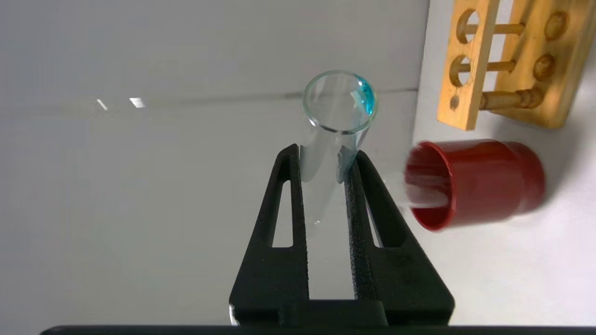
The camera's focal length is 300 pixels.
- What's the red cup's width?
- 7.2 centimeters
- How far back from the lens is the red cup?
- 24.2 centimeters
